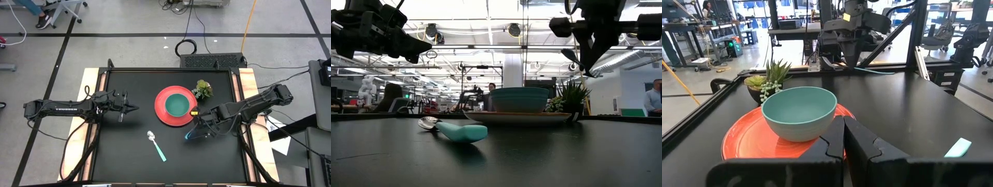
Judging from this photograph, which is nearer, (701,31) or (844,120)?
(844,120)

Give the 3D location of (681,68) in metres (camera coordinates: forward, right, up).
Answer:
(3.802, -3.371, 0.610)

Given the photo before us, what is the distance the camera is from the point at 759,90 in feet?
1.480

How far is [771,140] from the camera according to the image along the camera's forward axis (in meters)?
0.339

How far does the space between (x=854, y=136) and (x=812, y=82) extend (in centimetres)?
56.1

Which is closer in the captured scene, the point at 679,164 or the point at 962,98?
the point at 679,164

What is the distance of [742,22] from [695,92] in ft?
8.532

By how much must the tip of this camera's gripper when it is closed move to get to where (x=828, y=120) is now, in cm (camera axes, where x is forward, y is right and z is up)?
(19.8, -1.0, -2.8)

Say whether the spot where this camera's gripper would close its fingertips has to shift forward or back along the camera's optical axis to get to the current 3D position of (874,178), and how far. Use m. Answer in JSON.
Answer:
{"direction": "back", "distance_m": 0.055}

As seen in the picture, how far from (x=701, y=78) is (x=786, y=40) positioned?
302.9cm

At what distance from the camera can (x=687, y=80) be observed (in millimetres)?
3083

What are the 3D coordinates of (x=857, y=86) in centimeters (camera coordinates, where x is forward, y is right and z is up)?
(58.3, 10.0, 3.0)

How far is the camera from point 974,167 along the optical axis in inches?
1.39

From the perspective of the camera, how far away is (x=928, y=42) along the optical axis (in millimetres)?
3060

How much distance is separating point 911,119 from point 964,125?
10.9 cm

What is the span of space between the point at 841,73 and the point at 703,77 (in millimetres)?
3548

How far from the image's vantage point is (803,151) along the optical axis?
31.0cm

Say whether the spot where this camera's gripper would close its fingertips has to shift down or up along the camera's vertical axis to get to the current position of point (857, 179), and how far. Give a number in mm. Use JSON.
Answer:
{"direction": "down", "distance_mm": 19}

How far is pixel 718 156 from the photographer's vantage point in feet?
1.062

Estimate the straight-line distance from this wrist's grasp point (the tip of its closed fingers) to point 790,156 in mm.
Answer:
224

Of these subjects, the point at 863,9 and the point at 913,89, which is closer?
the point at 863,9

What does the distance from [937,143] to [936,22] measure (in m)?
3.775

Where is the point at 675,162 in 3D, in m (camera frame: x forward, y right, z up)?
(0.315, -0.292, -0.128)

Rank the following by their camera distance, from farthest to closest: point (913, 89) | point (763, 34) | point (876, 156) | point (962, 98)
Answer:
point (763, 34)
point (962, 98)
point (913, 89)
point (876, 156)

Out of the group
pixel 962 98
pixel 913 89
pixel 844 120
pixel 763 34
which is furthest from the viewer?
pixel 763 34

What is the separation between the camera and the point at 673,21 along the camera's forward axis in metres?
3.305

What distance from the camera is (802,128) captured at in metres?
0.279
